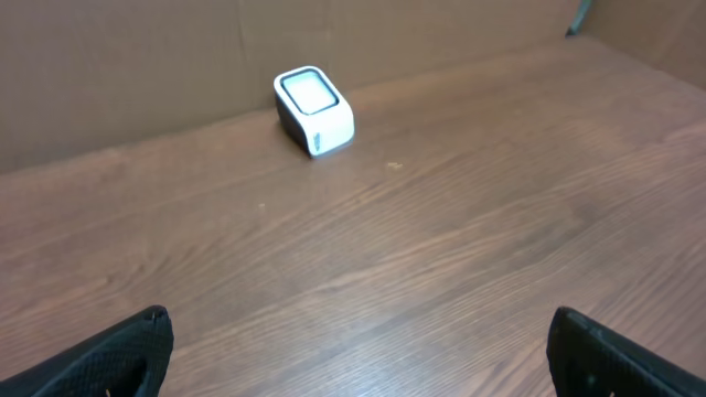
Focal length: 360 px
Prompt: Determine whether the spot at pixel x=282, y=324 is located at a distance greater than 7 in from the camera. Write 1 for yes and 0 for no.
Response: 1

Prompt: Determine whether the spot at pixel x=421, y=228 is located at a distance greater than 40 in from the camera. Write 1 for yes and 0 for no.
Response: 0

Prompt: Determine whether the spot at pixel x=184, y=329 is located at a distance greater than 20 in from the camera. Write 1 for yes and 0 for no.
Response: 0

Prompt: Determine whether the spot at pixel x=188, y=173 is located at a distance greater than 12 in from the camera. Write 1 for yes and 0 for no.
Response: 1

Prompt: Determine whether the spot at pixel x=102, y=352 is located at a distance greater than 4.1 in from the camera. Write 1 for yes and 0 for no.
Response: 0

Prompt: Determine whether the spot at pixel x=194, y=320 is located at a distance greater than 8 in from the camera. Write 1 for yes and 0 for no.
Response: 1

